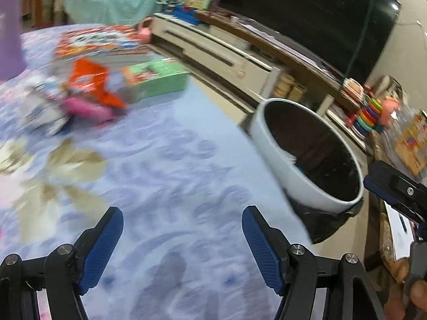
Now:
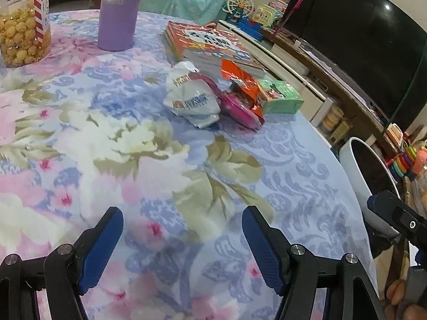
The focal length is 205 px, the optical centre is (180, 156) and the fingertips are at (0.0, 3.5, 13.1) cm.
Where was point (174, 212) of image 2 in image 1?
[13, 218]
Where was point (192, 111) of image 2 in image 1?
[37, 122]
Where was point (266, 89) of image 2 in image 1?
[137, 74]
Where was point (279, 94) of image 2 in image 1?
[153, 74]
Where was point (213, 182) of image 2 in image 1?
[48, 186]
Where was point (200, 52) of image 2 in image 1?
[72, 58]
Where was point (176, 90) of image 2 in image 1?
[23, 106]
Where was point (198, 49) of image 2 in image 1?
[71, 55]
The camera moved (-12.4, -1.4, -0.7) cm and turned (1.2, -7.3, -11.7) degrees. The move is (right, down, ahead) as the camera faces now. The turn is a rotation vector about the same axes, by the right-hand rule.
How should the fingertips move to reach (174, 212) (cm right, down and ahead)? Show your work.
Same point in image 1: (13, 218)
Lens distortion: too large to triangulate
Depth ≈ 14.2 cm
Right of the camera = (x - centre x) × depth / focal length = (174 - 180) × 14.2 / 205 = -0.4 cm
Down from the camera = (y - centre y) × depth / focal length = (212 - 156) × 14.2 / 205 = 3.9 cm
From the fingertips = (right, down, depth) - fingertips = (-0.4, 3.9, 14.2) - (0.0, 3.5, 13.1) = (-0.4, 0.4, 1.1) cm
Would the fingertips close on that exact spot? maybe
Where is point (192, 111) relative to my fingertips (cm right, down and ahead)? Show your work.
Same point in image 1: (37, 122)
Lens distortion: too large to triangulate
Depth ≈ 19.2 cm
Right of the camera = (x - centre x) × depth / focal length = (192 - 180) × 19.2 / 205 = 1.1 cm
Down from the camera = (y - centre y) × depth / focal length = (111 - 156) × 19.2 / 205 = -4.2 cm
From the fingertips = (right, down, depth) - fingertips = (1.1, -4.2, 19.2) - (0.0, 3.5, 13.1) = (1.1, -7.7, 6.1) cm
Would the fingertips close on that exact spot? no
